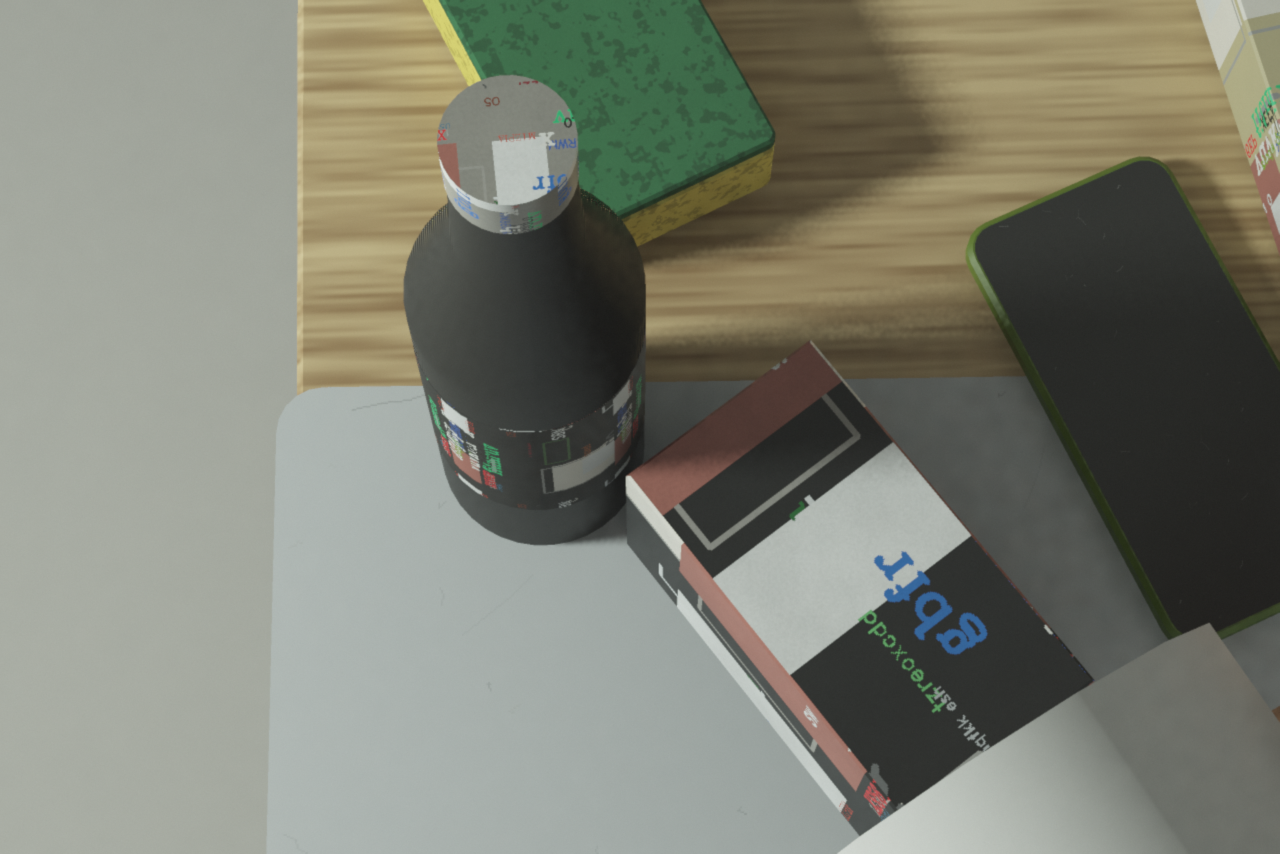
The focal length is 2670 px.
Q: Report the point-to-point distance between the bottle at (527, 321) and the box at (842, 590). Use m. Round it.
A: 0.13 m
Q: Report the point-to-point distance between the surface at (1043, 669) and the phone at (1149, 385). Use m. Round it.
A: 0.13 m
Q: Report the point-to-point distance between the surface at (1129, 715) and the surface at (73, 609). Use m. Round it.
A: 1.36 m
